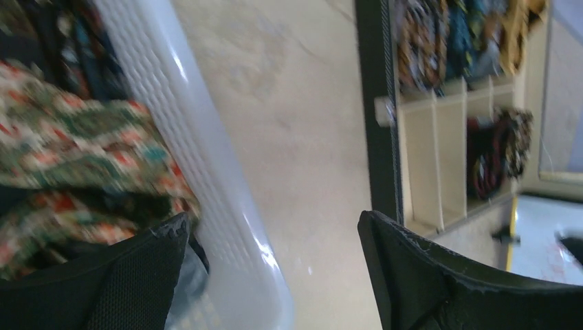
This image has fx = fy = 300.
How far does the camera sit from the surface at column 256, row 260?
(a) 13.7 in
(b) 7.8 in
(b) 7.8 in
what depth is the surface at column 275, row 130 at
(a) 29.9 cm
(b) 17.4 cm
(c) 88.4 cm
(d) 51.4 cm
(a) 29.9 cm
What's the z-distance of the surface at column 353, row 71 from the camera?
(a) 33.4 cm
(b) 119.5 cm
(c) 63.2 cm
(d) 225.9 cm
(a) 33.4 cm
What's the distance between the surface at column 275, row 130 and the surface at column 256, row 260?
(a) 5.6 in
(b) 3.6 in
(a) 5.6 in
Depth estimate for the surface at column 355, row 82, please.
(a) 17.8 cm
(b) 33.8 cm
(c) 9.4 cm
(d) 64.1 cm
(b) 33.8 cm
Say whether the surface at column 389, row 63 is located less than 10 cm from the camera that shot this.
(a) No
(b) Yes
(a) No
